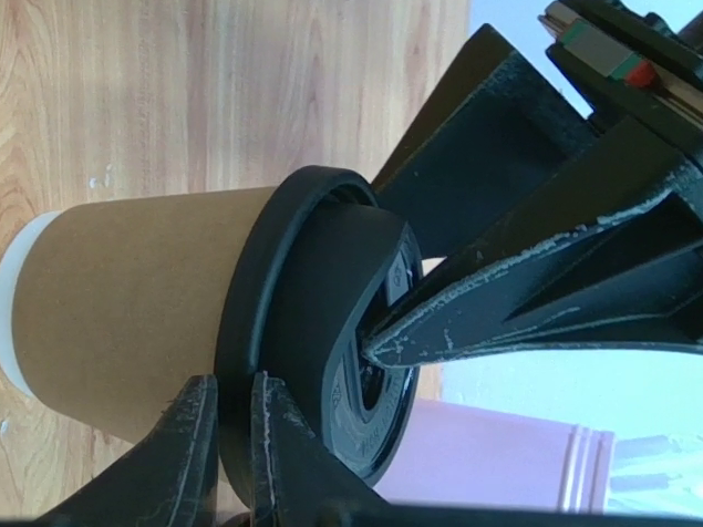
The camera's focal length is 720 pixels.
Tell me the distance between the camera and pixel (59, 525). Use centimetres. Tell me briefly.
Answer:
From the lens, pixel (59, 525) is about 4 centimetres away.
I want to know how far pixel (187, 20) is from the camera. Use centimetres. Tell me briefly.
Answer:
By my estimate, pixel (187, 20) is 27 centimetres from the camera.
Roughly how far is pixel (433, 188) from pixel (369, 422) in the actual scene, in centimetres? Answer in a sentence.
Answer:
In the real scene, pixel (433, 188) and pixel (369, 422) are separated by 7 centimetres, point to point.
